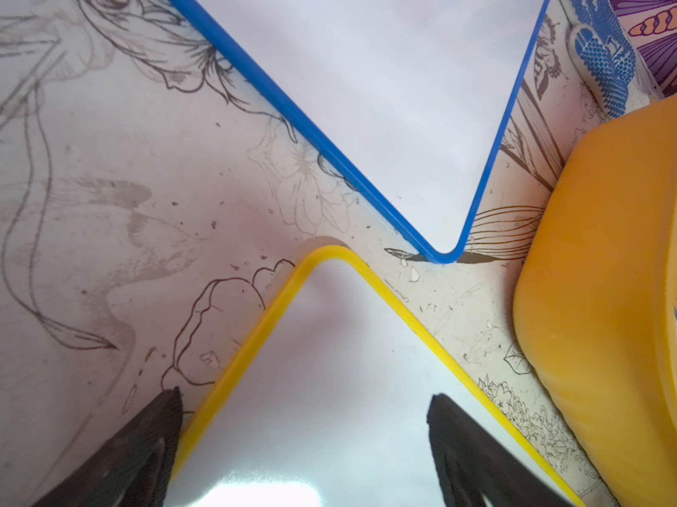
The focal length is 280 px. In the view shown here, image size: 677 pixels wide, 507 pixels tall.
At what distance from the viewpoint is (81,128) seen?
0.255ft

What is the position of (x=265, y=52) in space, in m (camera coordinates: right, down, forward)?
(-0.030, -0.076, 0.110)

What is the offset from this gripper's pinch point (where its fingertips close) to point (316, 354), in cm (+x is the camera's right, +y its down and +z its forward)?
(0.1, -1.0, 2.2)

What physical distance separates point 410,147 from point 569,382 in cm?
15.5

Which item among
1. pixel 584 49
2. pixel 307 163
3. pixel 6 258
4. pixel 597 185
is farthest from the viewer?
pixel 584 49

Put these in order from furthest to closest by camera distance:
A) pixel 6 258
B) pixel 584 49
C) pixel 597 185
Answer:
1. pixel 584 49
2. pixel 597 185
3. pixel 6 258

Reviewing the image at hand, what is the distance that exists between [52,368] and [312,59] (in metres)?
0.138

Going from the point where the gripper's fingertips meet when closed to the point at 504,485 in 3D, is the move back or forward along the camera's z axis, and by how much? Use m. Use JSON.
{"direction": "back", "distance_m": 0.030}

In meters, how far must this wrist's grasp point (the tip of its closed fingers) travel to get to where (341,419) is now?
0.034

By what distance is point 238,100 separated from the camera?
0.344 feet

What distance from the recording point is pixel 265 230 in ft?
0.356

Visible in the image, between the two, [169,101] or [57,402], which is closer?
[57,402]

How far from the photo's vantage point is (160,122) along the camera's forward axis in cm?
9.0

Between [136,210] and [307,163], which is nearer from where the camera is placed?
[136,210]

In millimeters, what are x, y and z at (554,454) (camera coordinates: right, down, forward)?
(144, 128, 214)

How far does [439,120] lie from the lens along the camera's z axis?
0.546 ft

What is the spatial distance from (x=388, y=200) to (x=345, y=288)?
0.149 ft

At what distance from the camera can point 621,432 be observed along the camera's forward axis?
7.00 inches

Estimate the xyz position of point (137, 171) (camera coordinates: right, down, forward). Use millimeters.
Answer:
(-66, -25, 86)

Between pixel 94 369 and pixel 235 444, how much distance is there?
0.052 metres

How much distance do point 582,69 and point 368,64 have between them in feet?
0.846

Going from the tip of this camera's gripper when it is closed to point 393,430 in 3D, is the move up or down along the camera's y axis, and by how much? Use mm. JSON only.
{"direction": "down", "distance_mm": 28}

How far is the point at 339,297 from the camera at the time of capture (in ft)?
0.411

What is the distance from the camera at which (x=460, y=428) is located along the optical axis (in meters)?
0.081

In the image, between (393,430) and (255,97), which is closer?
(255,97)

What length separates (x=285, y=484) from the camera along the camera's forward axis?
0.107 m

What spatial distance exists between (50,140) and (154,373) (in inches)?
2.86
